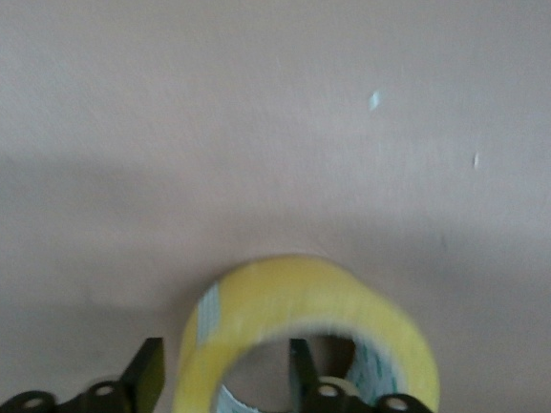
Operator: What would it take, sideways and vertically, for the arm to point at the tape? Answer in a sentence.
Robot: Aiming the tool tip at the tape without moving forward requires 2.0 cm to the right and 3.9 cm up.
